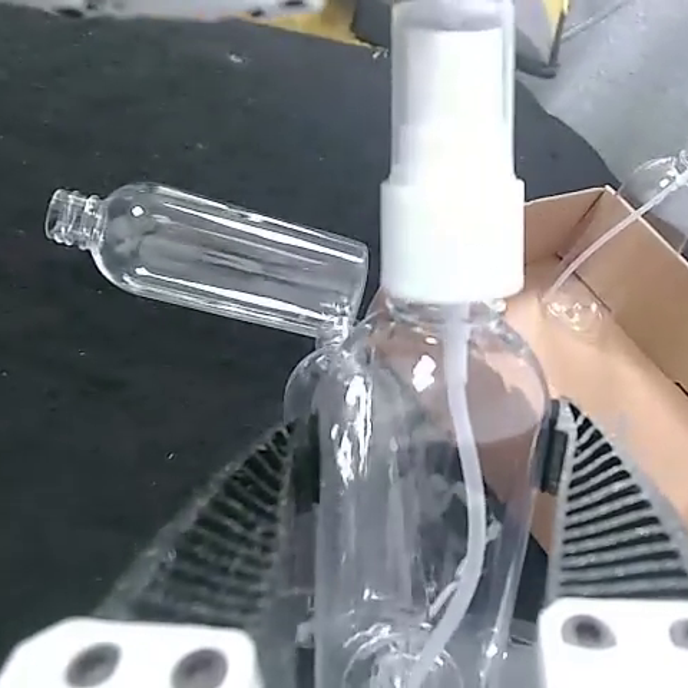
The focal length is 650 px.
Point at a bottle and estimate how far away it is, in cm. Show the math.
Position in the image: (168, 244)
Endpoints: (189, 306), (218, 203)
Apparent size = √((218 − 189)² + (306 − 203)²) = 107 px
Physical size ≈ 4.0 cm
Depth = focal length × physical size / apparent size = 650 × 4.0 / 107 = 24.3 cm
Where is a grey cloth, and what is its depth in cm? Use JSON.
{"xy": [652, 68], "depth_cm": 49.6}
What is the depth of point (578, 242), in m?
0.370
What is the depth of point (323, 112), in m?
0.382
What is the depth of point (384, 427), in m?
0.125
